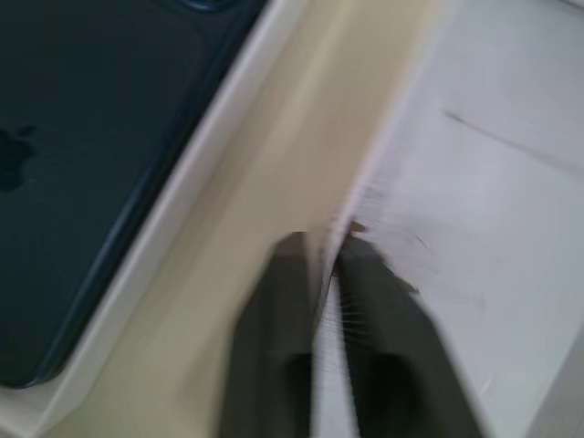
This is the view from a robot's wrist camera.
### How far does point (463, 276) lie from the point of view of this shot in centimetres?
11.8 cm.

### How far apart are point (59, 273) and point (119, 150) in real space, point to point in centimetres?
3.3 cm.

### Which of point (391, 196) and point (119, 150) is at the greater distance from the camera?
Point (391, 196).

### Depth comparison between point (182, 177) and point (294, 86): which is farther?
Point (294, 86).

